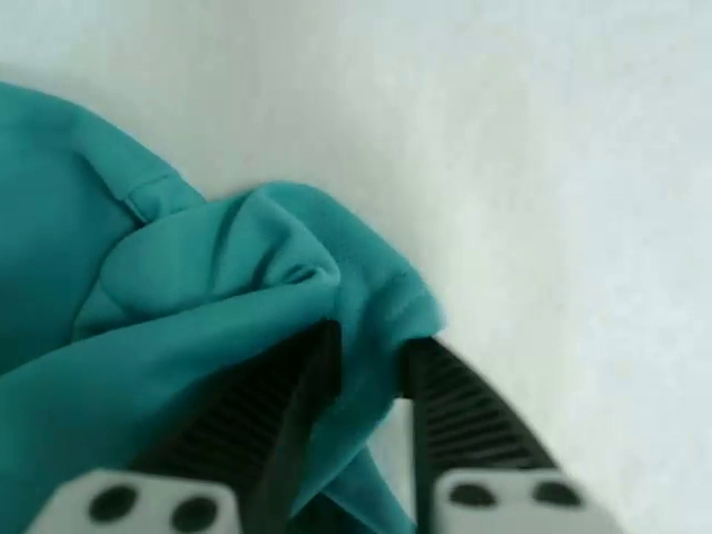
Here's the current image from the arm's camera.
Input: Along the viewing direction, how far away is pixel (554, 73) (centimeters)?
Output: 12.9 centimeters.
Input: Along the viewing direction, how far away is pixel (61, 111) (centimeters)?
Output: 12.3 centimeters.
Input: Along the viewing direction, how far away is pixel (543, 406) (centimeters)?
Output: 13.6 centimeters.
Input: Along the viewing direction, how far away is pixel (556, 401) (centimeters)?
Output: 13.6 centimeters.
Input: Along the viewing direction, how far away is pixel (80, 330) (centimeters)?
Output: 13.2 centimeters.
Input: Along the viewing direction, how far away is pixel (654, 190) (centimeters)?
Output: 13.1 centimeters.
